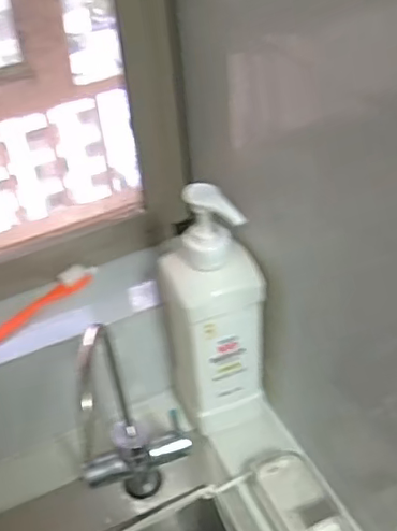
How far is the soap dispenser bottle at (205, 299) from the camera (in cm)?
59.4
